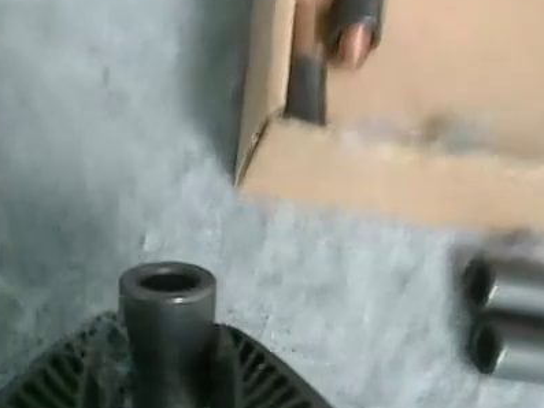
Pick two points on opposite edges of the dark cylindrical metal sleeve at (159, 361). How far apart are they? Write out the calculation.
Real size: about 1.5 cm
Edges: (131, 362), (211, 360)
Size in pixels = sqrt((211 - 131)^2 + (362 - 360)^2) = 80 px
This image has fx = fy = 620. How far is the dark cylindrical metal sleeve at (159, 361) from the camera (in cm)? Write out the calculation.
Depth = focal length * real size / size in pixels = 620 * 1.5 / 80 = 11.6 cm
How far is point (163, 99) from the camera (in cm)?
21.5
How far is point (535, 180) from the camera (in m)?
0.174
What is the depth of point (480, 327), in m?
0.193
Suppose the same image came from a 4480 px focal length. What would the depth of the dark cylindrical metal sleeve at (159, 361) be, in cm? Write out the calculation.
Depth = focal length * real size / size in pixels = 4480 * 1.5 / 80 = 84.0 cm
